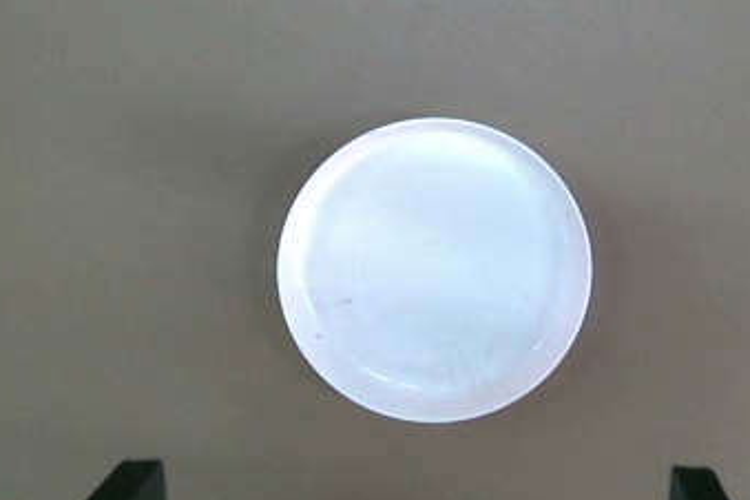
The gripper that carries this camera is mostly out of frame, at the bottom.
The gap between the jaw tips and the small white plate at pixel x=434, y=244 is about 354 mm.
